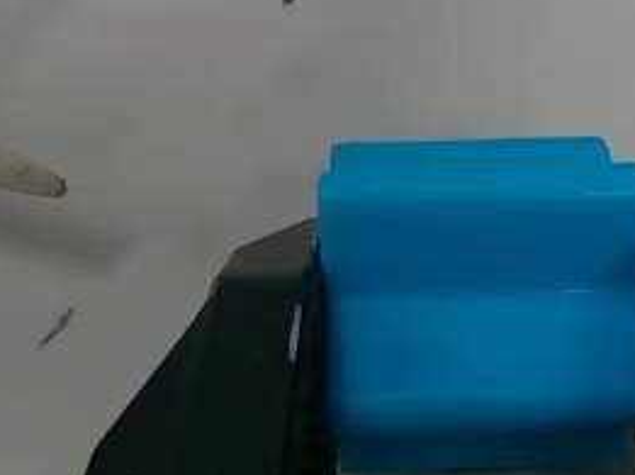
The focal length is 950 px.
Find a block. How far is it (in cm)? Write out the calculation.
Position in the image: (490, 298)
Endpoints: (487, 140), (498, 466)
Size in pixels = sqrt((498 - 487)**2 + (466 - 140)**2) = 326 px
Physical size ~ 2.9 cm
Distance from the camera = focal length * physical size / size in pixels = 950 * 2.9 / 326 = 8.5 cm
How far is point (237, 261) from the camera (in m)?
0.08
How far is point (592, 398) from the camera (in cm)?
8.0
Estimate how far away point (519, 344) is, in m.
0.08
